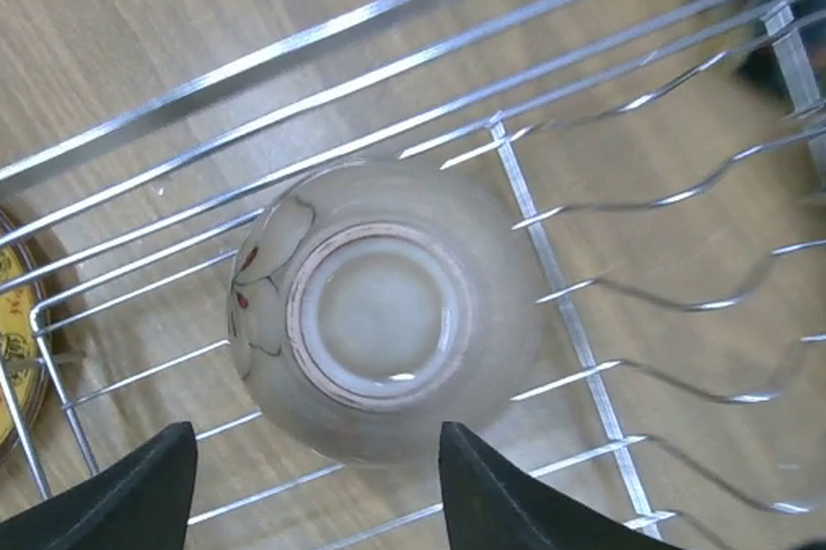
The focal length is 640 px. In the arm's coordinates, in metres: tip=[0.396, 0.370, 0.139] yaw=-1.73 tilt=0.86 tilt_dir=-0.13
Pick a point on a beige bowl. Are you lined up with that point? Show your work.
Beige bowl: at (386, 318)
Spot straight below the gripper: (325, 420)
Offset right in the picture ≈ 0.018 m
Offset up in the picture ≈ 0.029 m
Picture right, in the arm's axes = (cos(yaw), sin(yaw)) = (cos(-1.73), sin(-1.73)) = (-0.159, -0.987)
Picture up, in the arm's axes = (-sin(yaw), cos(yaw)) = (0.987, -0.159)
Move = offset right * picture right + offset up * picture up = 0.018 * (-0.159, -0.987) + 0.029 * (0.987, -0.159) = (0.026, -0.022) m
New position = tip + move = (0.396, 0.370) + (0.026, -0.022) = (0.422, 0.348) m
Distance to move = sqrt(0.026^2 + (-0.022)^2) = 0.034 m
Lined up (within 0.02 m)? 0.034 >= 0.02, so no
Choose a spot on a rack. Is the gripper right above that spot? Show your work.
Rack: at (491, 137)
Spot straight below the gripper: (325, 420)
Offset right in the picture ≈ 0.064 m
Offset up in the picture ≈ 0.106 m
Picture right, in the arm's axes = (cos(yaw), sin(yaw)) = (cos(-1.73), sin(-1.73)) = (-0.159, -0.987)
Picture up, in the arm's axes = (-sin(yaw), cos(yaw)) = (0.987, -0.159)
Move = offset right * picture right + offset up * picture up = 0.064 * (-0.159, -0.987) + 0.106 * (0.987, -0.159) = (0.094, -0.080) m
New position = tip + move = (0.396, 0.370) + (0.094, -0.080) = (0.490, 0.290) m
Distance to move = sqrt(0.094^2 + (-0.080)^2) = 0.123 m
Lined up (within 0.02 m)? 0.123 >= 0.02, so no
